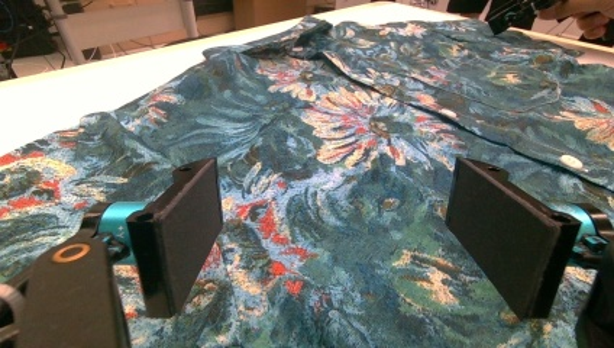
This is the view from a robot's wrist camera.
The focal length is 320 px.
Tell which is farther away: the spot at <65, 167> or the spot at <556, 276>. The spot at <65, 167>
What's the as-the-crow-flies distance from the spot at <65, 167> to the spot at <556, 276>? 23.4 centimeters
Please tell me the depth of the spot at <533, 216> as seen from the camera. 7.1 centimeters
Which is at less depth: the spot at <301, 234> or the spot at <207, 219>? The spot at <207, 219>
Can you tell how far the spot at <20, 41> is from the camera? 178.6 centimeters
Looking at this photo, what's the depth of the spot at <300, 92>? 27.6 centimeters
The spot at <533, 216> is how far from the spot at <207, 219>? 8.7 centimeters
